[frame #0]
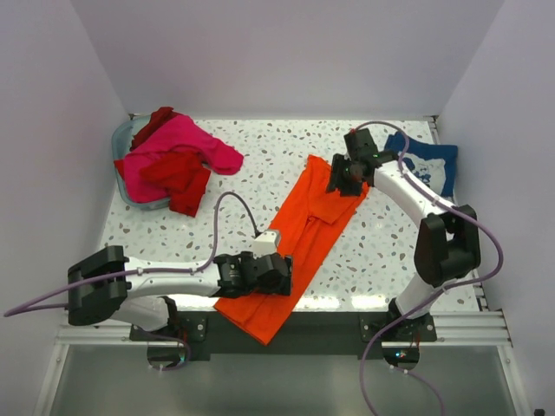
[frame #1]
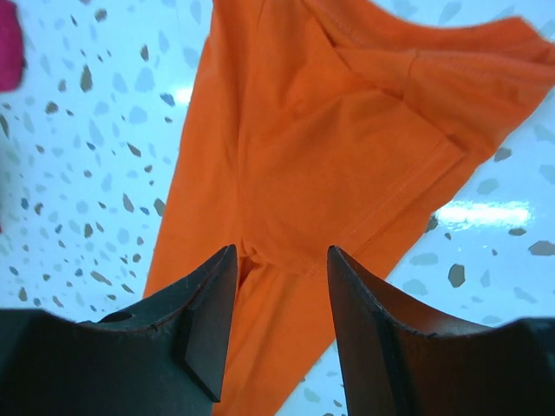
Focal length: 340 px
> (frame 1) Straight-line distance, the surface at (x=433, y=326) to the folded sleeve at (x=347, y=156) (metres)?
0.201
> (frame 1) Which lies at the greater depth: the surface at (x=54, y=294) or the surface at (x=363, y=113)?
surface at (x=54, y=294)
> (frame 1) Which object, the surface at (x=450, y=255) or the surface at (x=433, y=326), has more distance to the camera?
surface at (x=450, y=255)
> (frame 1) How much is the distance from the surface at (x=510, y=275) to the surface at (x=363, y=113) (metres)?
0.164
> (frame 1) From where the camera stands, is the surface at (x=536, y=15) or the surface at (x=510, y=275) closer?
surface at (x=536, y=15)
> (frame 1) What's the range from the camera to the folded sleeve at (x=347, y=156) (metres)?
0.255
